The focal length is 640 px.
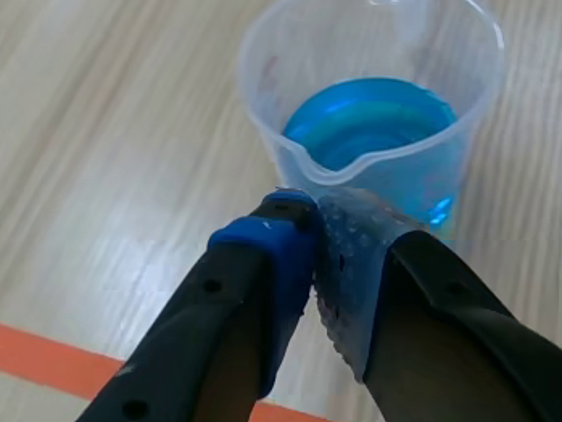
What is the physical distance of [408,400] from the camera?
0.089 m

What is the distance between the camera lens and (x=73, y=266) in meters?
0.299

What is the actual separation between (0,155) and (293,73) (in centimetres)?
18.1

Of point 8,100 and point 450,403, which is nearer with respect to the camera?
point 450,403

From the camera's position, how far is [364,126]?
0.962ft

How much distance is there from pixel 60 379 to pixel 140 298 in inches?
1.91

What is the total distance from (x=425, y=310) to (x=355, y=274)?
2.3cm

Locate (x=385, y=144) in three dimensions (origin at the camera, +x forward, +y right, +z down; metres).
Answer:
(0.291, 0.047, -0.030)

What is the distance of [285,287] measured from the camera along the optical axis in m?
0.100

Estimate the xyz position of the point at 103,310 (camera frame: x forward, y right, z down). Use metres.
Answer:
(0.283, -0.080, 0.045)

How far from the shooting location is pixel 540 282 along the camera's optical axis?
0.858ft

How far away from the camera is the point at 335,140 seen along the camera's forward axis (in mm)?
292

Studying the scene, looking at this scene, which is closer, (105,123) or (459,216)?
(459,216)

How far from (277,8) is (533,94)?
0.476 feet

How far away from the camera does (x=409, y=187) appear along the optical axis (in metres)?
0.222

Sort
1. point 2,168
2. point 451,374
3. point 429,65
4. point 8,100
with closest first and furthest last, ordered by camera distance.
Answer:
point 451,374, point 429,65, point 2,168, point 8,100

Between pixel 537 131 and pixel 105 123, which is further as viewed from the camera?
pixel 105 123

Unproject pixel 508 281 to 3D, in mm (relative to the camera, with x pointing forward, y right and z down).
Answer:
(264, 93, 29)

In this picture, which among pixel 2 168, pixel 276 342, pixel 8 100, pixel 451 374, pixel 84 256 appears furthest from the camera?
pixel 8 100

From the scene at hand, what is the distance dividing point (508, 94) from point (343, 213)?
24.1 cm

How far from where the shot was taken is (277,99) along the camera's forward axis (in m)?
0.266

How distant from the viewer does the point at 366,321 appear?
0.099 m
